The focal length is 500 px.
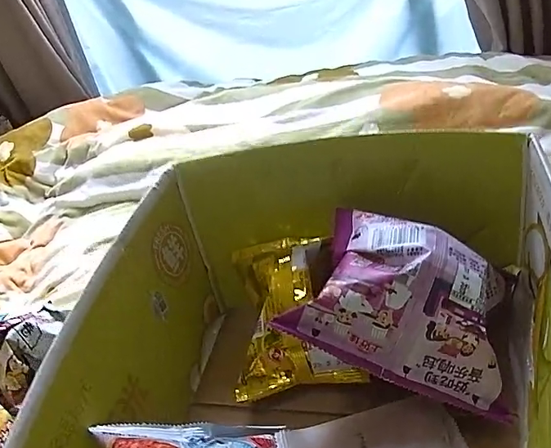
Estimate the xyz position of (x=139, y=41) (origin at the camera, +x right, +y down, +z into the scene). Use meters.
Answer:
(-0.458, -0.632, 1.579)

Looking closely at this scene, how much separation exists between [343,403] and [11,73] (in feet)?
5.412

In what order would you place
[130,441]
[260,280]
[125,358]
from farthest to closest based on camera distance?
[260,280] → [125,358] → [130,441]

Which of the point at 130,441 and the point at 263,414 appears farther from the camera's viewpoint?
the point at 263,414

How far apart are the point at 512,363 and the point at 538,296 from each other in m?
0.042

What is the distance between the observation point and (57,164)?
50.06 inches

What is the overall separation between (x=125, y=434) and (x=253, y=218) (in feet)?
0.587

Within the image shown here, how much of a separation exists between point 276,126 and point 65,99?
0.910 metres

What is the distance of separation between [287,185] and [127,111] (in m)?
1.142

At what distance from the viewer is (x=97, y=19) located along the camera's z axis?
5.080 feet

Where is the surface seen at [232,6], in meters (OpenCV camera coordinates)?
(-0.147, -0.683, 1.458)

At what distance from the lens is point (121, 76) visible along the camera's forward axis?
167.6 centimetres

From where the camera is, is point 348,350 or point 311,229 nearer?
point 348,350

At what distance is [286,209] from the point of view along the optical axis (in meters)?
0.350

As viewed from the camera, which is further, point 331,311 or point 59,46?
point 59,46

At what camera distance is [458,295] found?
0.246m

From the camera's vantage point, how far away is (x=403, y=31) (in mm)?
1401

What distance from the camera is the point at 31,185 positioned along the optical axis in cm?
124.8

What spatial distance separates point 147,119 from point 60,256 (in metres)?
0.420

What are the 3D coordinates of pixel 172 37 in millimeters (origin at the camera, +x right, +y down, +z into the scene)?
(-342, -623, 1550)

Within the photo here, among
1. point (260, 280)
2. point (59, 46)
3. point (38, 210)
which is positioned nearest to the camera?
point (260, 280)

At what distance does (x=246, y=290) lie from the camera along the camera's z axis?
1.144 ft

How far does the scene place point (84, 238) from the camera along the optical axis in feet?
3.310
